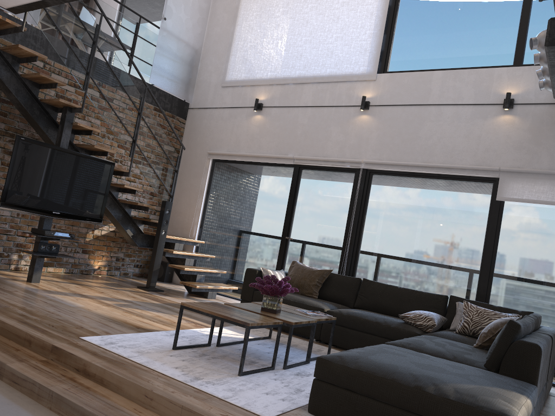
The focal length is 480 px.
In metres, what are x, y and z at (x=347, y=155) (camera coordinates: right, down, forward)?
(0.92, -0.79, 6.29)

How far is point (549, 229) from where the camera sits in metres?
4.99

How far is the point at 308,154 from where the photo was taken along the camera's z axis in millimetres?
6617

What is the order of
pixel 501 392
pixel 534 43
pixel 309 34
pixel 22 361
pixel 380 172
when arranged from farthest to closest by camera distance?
pixel 309 34 → pixel 380 172 → pixel 534 43 → pixel 22 361 → pixel 501 392

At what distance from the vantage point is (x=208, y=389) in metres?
2.77

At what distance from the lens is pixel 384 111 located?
20.0ft

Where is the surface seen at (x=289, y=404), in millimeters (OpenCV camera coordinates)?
(67, 1087, 2762)

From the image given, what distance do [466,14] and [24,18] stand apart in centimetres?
489

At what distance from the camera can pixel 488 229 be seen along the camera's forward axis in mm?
5291

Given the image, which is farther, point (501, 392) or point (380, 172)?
point (380, 172)

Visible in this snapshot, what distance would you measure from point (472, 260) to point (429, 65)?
2.45 meters

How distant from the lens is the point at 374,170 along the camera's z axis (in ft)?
20.0

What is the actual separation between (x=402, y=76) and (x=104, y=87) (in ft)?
11.9

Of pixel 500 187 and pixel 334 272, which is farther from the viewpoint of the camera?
pixel 334 272

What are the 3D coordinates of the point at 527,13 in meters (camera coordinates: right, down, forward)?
(2.80, -2.27, 5.39)

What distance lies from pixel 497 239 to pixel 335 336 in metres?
2.11

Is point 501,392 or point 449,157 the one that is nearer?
point 501,392

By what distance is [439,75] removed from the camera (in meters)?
5.78

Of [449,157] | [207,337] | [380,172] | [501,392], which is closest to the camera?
[501,392]

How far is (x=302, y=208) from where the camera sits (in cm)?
664

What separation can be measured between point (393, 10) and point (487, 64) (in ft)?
4.90

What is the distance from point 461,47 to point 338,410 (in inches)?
190

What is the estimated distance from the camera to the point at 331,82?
6.58m
